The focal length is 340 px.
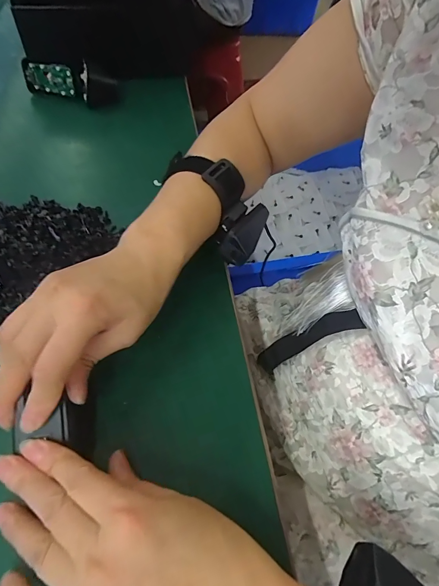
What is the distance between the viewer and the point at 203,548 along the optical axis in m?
0.160

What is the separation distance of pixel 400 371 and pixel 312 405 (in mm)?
120

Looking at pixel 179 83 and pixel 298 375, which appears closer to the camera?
pixel 298 375

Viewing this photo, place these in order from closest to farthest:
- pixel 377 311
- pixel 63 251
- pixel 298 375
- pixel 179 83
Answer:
pixel 377 311, pixel 63 251, pixel 298 375, pixel 179 83

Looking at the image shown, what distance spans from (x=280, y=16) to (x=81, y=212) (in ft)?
4.679

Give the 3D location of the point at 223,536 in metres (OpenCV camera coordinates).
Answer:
(0.002, 0.119, 0.168)

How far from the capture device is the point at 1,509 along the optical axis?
0.199 meters

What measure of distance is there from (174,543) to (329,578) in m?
0.231

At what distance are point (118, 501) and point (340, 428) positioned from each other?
0.651 ft

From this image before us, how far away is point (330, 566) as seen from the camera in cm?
30.3

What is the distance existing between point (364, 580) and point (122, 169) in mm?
470

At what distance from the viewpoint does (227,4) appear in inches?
38.22

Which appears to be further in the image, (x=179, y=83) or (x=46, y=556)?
(x=179, y=83)

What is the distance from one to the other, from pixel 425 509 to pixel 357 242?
0.220 m

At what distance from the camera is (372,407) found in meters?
0.276

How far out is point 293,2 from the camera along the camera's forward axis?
128.6 centimetres

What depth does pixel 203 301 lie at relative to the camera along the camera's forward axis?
1.015 feet

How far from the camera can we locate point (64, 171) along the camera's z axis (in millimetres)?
429

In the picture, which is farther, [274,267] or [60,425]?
[274,267]

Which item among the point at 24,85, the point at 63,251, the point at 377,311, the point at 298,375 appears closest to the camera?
the point at 377,311

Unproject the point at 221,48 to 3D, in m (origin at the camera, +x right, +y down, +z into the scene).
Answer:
(0.005, -0.787, 1.104)

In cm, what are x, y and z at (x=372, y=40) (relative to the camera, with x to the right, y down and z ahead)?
(9.7, -16.0, 21.7)

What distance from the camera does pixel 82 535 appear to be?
0.161 metres
